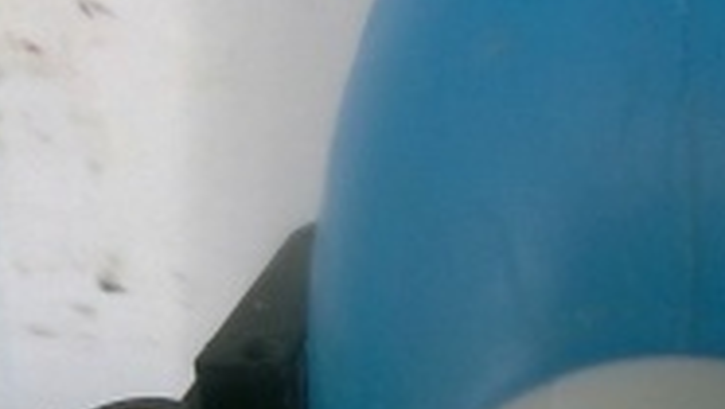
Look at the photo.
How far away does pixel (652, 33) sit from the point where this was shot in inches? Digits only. 2.7
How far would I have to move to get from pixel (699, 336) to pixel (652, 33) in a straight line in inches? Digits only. 1.0
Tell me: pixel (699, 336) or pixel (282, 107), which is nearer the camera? pixel (699, 336)
